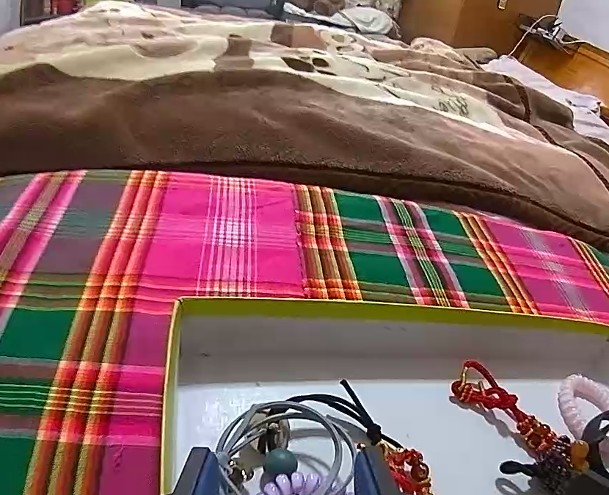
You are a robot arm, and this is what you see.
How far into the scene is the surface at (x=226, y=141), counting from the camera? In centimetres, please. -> 62.2 centimetres from the camera.
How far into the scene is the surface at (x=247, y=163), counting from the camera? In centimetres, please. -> 61.9 centimetres from the camera.
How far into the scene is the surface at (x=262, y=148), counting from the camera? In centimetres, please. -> 63.2 centimetres from the camera.
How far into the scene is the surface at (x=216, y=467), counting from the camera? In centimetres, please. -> 10.4 centimetres from the camera.
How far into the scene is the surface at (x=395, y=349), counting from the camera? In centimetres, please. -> 22.0 centimetres from the camera.
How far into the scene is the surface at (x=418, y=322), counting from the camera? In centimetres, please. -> 21.8 centimetres from the camera.
